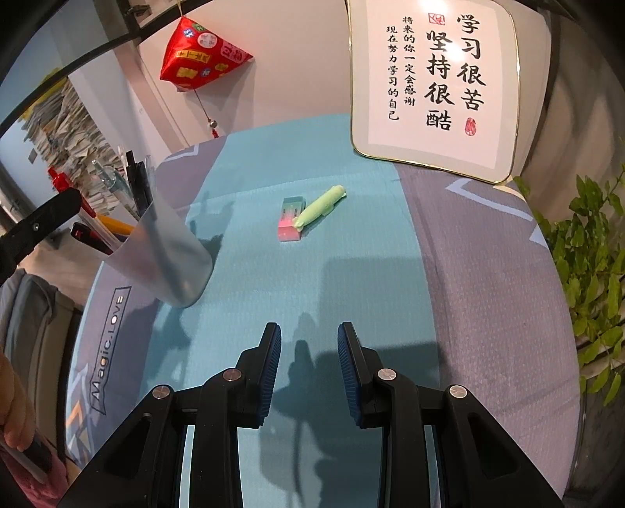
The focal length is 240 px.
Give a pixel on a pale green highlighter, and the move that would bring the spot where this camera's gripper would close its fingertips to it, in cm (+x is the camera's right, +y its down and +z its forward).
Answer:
[320, 205], offset (0.8, -9.2, 8.5)

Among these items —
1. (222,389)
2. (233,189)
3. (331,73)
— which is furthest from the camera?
(331,73)

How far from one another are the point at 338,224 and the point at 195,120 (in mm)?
610

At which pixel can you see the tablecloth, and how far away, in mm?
(351, 274), 187 mm

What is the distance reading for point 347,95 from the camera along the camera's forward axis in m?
0.465

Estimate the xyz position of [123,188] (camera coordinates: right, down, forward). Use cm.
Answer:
(-14.8, -6.2, 14.0)

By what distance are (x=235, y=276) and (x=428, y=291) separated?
0.162 meters

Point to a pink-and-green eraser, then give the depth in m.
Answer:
(291, 219), 0.213 m

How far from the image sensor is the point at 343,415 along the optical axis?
0.440ft

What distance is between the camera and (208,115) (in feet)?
1.723

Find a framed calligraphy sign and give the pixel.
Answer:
[433,82]

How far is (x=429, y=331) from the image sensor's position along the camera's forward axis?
0.150 metres

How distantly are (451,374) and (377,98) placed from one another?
269 mm

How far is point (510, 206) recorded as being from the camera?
7.22 inches

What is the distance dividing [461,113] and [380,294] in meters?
0.209

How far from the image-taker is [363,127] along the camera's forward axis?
23.5cm

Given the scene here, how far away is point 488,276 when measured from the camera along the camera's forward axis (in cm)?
15.8

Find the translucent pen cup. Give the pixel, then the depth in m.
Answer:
(172,254), 0.169 m

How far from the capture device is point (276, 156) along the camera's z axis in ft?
0.970

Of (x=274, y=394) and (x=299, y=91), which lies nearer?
(x=274, y=394)

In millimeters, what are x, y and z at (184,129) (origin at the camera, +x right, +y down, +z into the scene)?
(-374, -409, 558)

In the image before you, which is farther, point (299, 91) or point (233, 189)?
point (299, 91)
